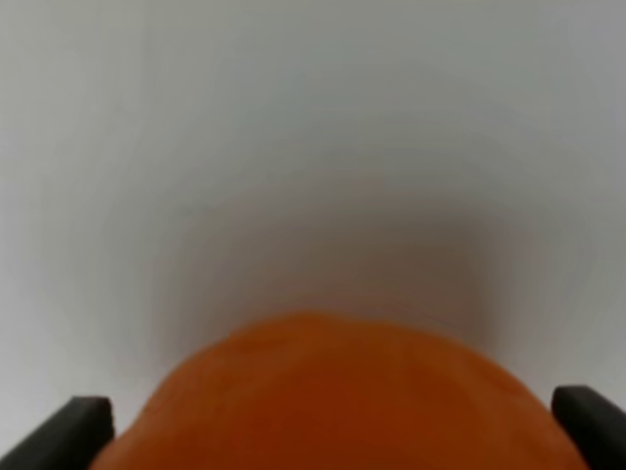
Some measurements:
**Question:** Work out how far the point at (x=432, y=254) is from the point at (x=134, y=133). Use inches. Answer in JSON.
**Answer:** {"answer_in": 2.4}

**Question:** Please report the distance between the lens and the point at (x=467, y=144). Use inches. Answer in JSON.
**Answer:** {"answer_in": 5.3}

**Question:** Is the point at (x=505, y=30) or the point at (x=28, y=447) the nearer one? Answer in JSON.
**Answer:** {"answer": "point at (x=28, y=447)"}

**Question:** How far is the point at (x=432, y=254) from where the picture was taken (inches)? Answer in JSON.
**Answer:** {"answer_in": 5.6}

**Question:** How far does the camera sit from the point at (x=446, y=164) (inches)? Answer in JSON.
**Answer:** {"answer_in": 5.4}

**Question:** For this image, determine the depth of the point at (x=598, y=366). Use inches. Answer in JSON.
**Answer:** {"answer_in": 5.9}

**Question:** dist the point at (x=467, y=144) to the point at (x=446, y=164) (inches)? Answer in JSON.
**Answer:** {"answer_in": 0.2}

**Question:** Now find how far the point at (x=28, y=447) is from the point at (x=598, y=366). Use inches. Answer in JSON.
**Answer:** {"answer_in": 4.3}

